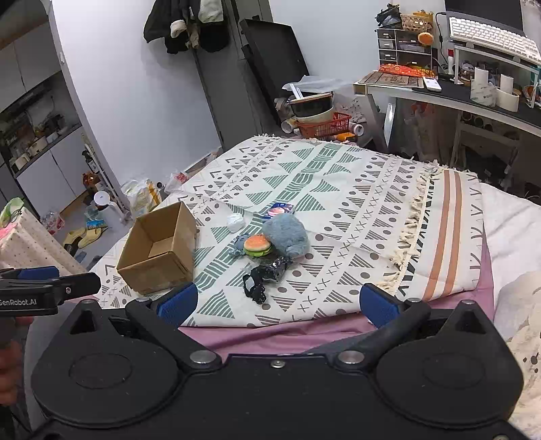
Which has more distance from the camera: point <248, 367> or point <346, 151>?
point <346, 151>
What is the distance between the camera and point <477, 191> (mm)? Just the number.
494
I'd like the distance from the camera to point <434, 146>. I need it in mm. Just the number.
839
